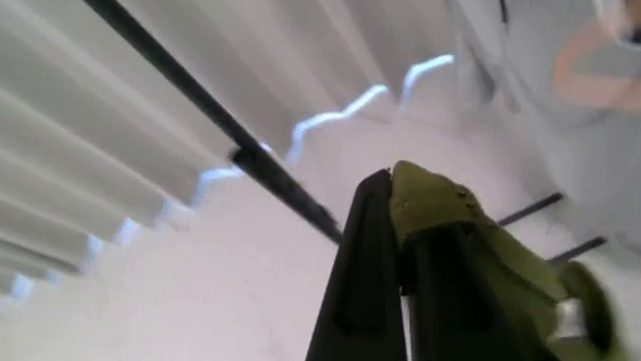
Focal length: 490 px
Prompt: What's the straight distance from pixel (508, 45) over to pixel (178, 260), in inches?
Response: ~52.3 in

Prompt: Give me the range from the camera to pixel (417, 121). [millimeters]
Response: ~1479 mm

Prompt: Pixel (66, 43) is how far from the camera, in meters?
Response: ~1.191 m

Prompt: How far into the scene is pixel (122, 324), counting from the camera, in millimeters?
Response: ~1618 mm

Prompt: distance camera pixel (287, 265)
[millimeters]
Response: ~1442 mm

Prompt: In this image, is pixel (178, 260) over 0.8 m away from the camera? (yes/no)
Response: yes

